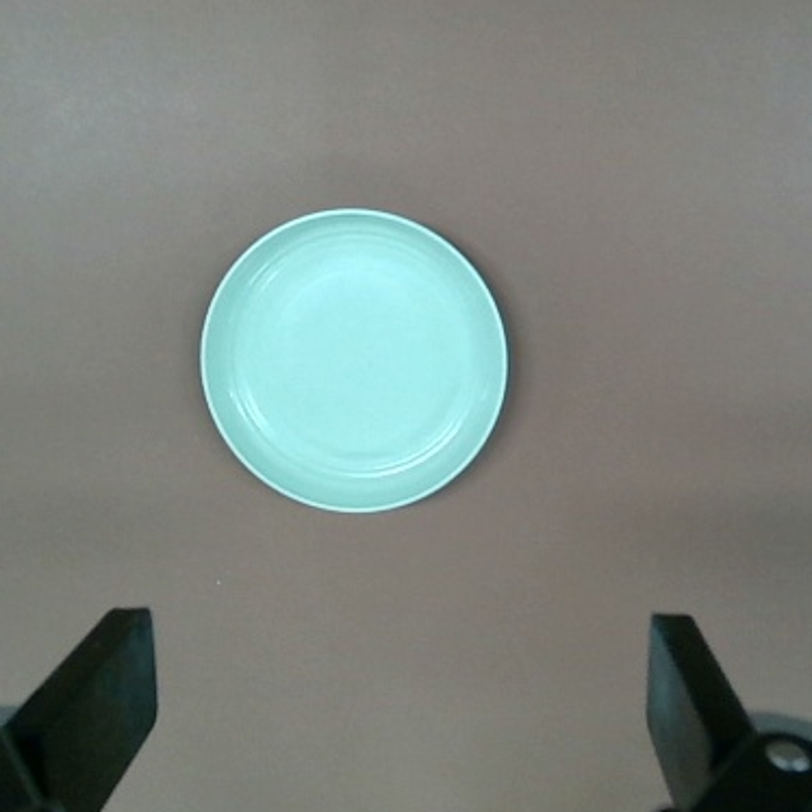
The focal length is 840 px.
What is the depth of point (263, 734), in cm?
60.9
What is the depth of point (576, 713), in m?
0.60
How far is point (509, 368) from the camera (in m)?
0.57
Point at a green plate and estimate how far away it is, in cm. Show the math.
Location: (352, 346)
Opposite edges: (203, 360), (506, 360)
Size in pixels = 506 - 203 = 303 px
Real size ≈ 19.9 cm
Depth = focal length * real size / size in pixels = 840 * 19.9 / 303 = 55.2 cm
